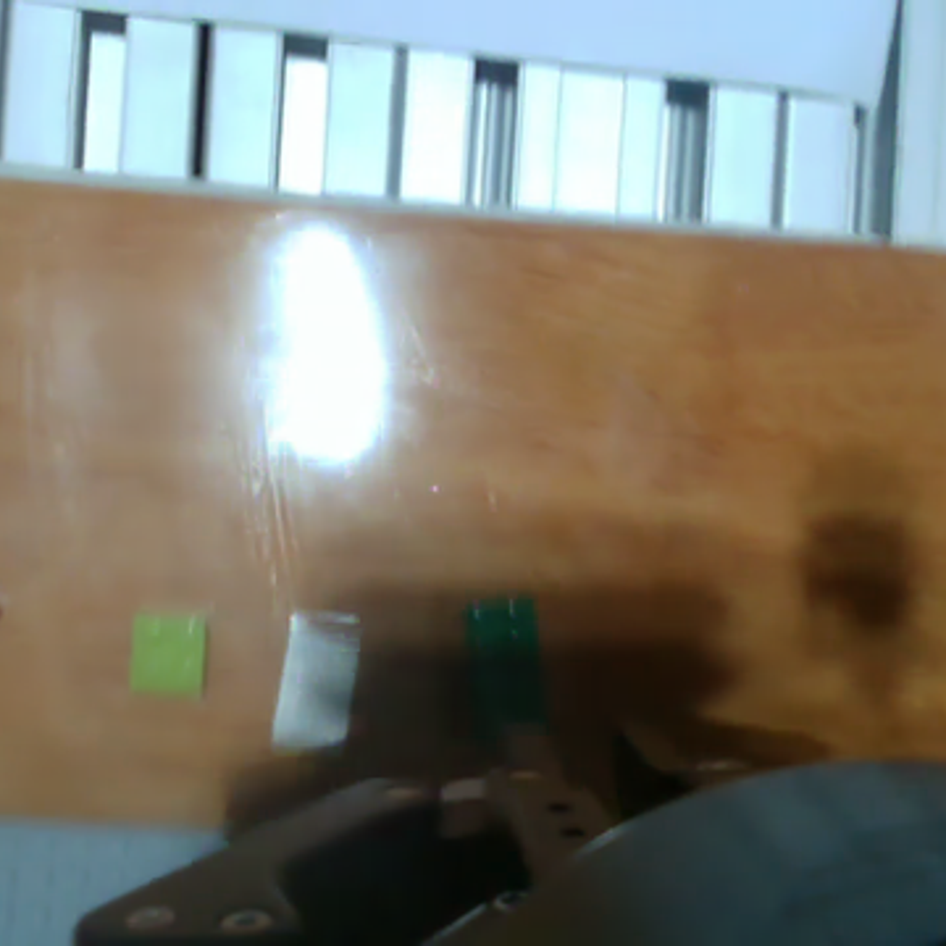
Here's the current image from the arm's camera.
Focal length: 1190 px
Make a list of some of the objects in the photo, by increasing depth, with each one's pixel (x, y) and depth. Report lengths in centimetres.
lime green block: [166, 650]; 26.0 cm
white block: [40, 98]; 27.6 cm
white block: [161, 56]; 27.7 cm
white block: [245, 64]; 27.7 cm
white block: [358, 145]; 27.8 cm
white block: [440, 85]; 27.8 cm
white block: [540, 88]; 27.9 cm
white block: [589, 132]; 27.9 cm
white block: [306, 80]; 27.9 cm
white block: [639, 187]; 27.9 cm
white block: [742, 135]; 28.0 cm
white block: [821, 151]; 28.1 cm

